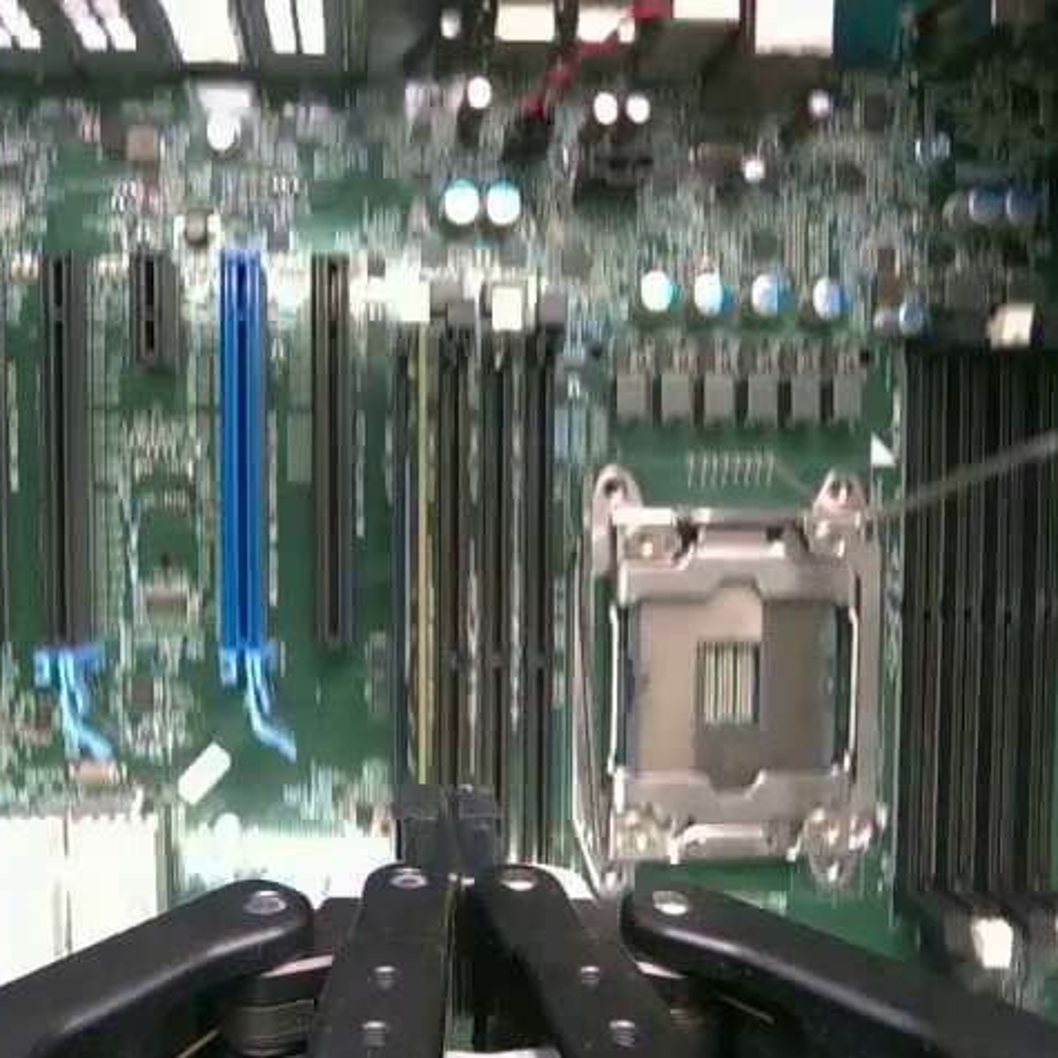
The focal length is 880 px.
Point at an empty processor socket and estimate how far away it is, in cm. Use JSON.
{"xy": [727, 669], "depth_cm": 21.1}
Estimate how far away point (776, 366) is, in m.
0.211
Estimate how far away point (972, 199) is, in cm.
20.4
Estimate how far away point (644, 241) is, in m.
0.210
